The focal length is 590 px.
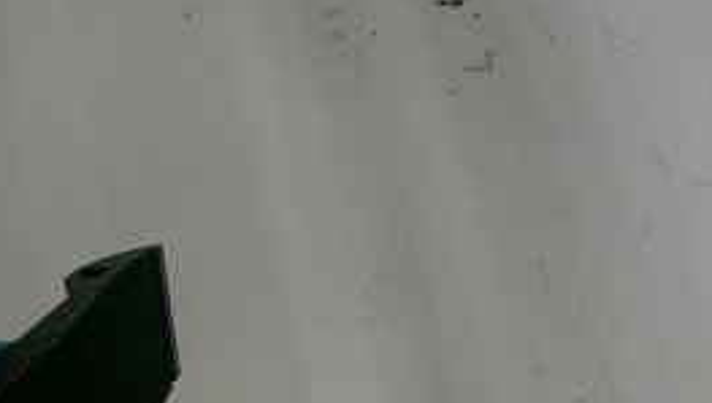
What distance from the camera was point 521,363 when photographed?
0.787ft

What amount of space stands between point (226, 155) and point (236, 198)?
0.78 inches

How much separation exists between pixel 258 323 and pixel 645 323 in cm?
16.4

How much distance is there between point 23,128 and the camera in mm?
266

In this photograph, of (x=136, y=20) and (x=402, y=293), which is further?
(x=136, y=20)

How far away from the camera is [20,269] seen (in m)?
0.255

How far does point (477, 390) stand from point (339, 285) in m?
0.072

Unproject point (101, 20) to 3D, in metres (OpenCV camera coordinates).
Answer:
(-0.114, -0.081, 0.274)

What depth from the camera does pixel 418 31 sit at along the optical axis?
0.878 ft

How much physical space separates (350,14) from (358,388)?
0.164 meters

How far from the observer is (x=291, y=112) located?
263mm

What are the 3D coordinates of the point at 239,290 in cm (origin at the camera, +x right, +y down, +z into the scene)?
(-4.9, 3.8, 25.0)

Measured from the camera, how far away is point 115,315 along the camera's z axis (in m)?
0.082

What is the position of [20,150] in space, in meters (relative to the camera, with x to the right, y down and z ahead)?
(-0.146, -0.022, 0.264)

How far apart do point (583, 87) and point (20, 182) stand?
0.821 ft

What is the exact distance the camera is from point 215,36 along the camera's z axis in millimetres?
270

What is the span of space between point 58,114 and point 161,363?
0.679 ft

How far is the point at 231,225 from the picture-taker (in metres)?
0.255

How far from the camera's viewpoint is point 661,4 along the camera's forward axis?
0.266m

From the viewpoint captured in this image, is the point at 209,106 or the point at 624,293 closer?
the point at 624,293
